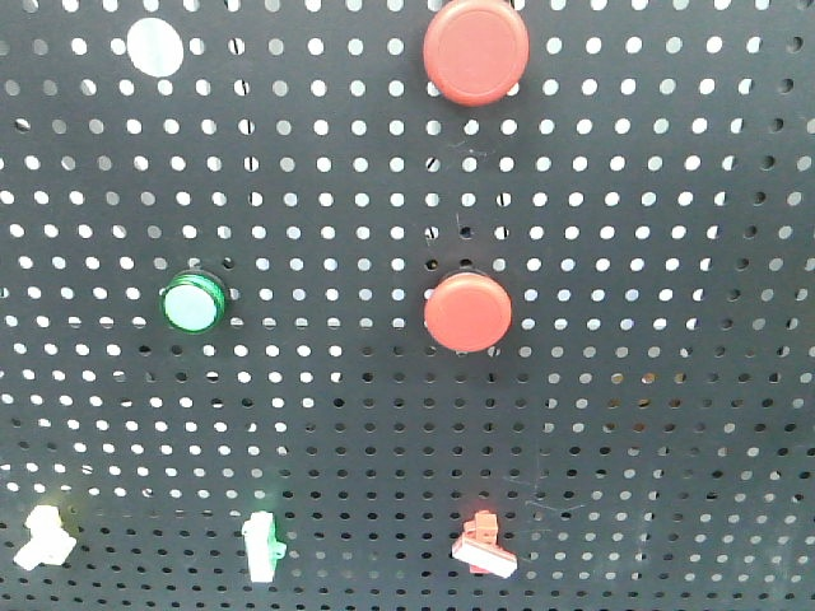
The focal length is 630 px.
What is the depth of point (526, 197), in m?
0.277
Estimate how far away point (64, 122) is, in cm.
26.5
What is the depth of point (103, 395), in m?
0.328
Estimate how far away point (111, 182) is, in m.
0.278
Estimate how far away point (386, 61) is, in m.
0.254
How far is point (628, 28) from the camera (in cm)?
24.8
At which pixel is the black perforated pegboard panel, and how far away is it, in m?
(638, 428), 0.334 m
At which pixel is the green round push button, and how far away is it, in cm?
(190, 302), 28.7 cm
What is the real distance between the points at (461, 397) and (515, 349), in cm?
3.9
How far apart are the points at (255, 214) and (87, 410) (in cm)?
15.0
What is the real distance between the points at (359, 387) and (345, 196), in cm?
10.1
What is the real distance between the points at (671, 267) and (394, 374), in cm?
14.3
